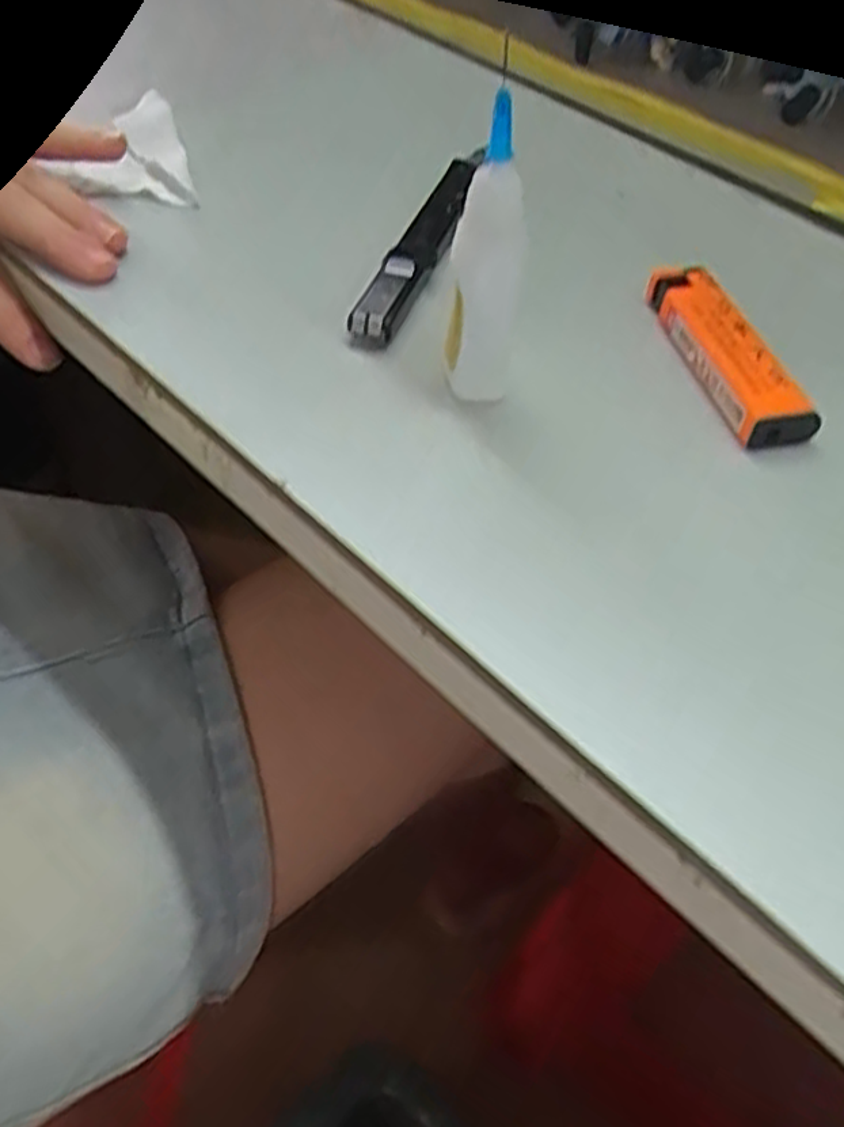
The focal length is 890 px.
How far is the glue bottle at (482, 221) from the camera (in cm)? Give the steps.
Opposite edges: (503, 81), (475, 402)
Real size ≈ 8.9 cm
Apparent size = √((503 - 475)² + (402 - 81)²) = 322 px
Distance = focal length × real size / apparent size = 890 × 8.9 / 322 = 24.6 cm
